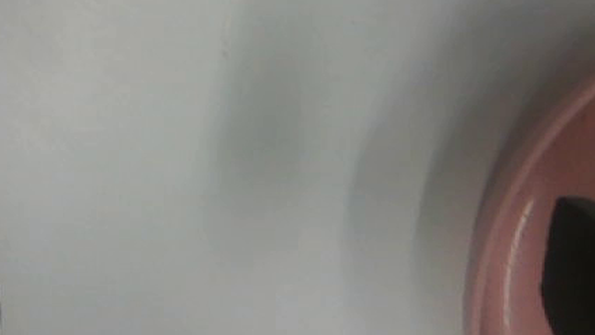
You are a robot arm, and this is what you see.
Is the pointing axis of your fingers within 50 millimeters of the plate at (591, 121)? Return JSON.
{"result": false}

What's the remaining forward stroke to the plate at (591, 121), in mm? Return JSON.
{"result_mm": 109}

